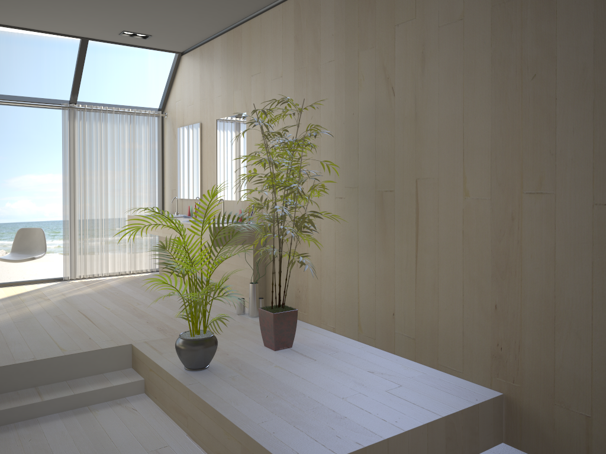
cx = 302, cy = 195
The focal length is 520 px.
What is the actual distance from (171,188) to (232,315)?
266cm

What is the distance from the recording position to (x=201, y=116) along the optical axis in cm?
594

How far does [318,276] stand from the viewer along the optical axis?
4.17 meters

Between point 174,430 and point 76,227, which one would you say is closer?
point 174,430

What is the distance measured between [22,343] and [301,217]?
223 cm

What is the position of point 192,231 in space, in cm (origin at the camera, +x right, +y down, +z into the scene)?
(-66, 21, 312)

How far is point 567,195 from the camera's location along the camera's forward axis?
253 centimetres

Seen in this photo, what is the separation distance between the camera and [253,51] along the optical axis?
497 centimetres

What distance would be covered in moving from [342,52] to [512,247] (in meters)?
1.92

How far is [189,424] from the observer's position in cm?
290

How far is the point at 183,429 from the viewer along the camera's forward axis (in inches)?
117

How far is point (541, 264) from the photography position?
2640mm

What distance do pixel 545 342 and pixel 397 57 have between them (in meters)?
1.93

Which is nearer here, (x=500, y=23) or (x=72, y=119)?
(x=500, y=23)

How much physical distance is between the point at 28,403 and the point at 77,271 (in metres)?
3.32

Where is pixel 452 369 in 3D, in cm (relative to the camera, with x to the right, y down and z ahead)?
(88, 103, 310)

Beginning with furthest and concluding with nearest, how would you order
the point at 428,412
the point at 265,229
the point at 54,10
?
the point at 54,10, the point at 265,229, the point at 428,412

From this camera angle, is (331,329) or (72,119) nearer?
(331,329)

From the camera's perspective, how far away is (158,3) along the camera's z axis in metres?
4.66

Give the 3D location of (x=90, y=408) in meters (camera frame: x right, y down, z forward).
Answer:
(-1.33, 1.33, 3.26)

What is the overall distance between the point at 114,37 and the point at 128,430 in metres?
4.24

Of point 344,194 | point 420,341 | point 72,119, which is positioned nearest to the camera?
point 420,341

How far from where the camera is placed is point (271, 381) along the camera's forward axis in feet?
9.85
